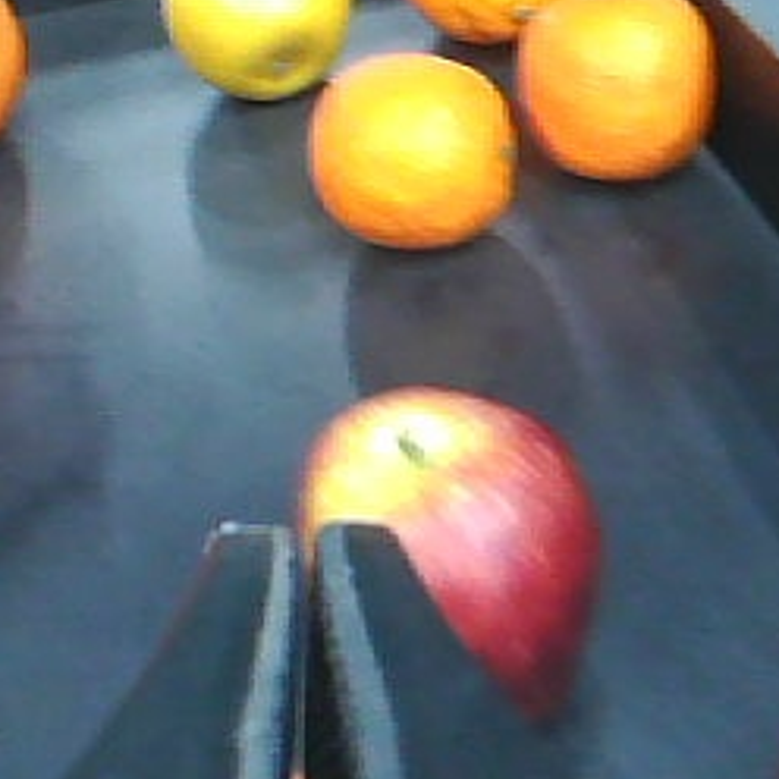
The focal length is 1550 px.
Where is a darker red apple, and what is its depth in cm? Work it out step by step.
Location: (482, 497)
Edge pixels: (336, 416), (591, 610)
Size in pixels = √((591 − 336)² + (610 − 416)²) = 320 px
Actual size ≈ 7.8 cm
Distance from the camera = focal length × actual size ÷ size in pixels = 1550 × 7.8 ÷ 320 = 37.8 cm
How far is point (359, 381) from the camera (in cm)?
53.1
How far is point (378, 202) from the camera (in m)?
0.558
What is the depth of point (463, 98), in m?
0.559
